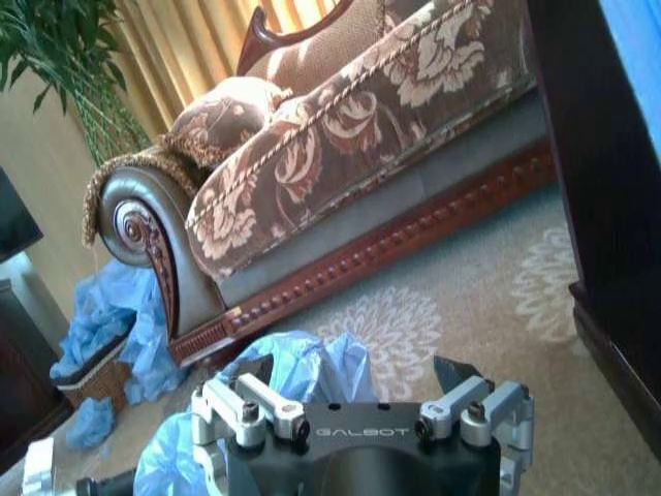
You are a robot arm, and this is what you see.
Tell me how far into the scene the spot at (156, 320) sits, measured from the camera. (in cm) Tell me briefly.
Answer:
The distance between the lens and the spot at (156, 320) is 135.3 centimeters.
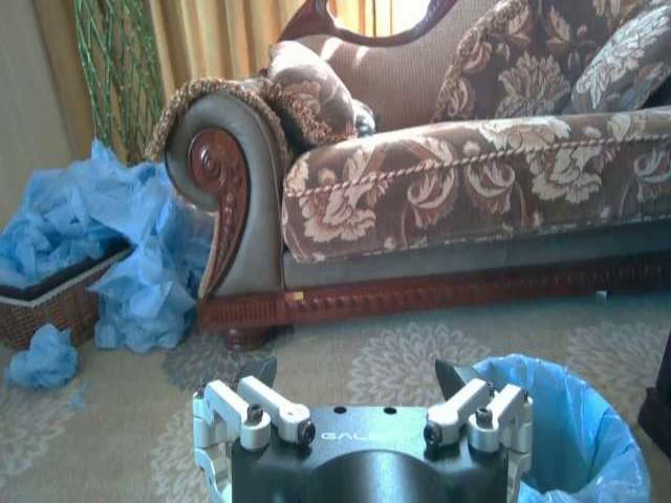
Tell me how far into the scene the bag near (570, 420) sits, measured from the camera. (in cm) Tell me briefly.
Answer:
The distance between the lens and the bag near (570, 420) is 52.7 centimeters.
